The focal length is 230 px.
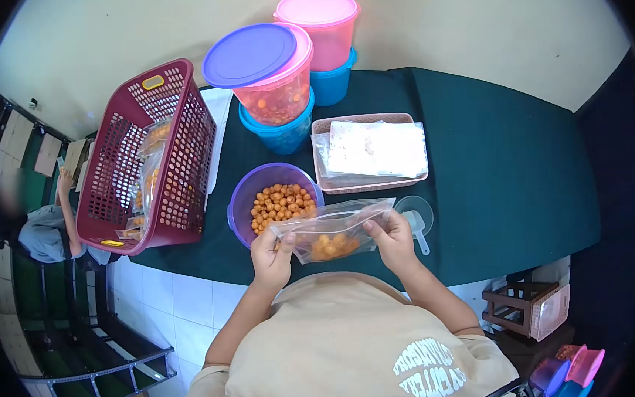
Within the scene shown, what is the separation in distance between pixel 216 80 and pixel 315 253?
0.382 m

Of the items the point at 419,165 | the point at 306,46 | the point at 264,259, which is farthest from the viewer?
the point at 419,165

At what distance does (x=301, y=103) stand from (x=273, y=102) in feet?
0.268

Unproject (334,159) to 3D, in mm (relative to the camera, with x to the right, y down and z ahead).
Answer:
(47, -109, 628)

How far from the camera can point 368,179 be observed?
2.136 ft

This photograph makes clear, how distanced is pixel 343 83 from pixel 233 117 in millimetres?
416

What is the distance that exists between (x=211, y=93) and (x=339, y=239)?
82.9 cm

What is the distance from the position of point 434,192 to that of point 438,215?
7.4cm

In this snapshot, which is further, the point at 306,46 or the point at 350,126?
the point at 350,126

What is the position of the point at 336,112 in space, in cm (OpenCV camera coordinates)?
(7.1, -31.8, 79.4)

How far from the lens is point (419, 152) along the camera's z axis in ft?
1.985

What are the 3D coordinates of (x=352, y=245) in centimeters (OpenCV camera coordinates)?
(6.3, 8.3, 39.7)

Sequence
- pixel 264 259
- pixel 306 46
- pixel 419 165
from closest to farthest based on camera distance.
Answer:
pixel 264 259 → pixel 306 46 → pixel 419 165

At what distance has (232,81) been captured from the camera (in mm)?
367

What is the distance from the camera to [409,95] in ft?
2.328

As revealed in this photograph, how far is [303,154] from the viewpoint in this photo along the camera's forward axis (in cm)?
72.0

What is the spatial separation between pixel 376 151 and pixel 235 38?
0.479 metres

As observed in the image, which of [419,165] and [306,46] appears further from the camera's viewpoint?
[419,165]

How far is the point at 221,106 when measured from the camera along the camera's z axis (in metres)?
0.797

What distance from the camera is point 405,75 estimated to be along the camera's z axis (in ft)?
2.414

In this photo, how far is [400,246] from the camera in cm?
30.2

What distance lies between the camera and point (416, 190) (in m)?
0.638
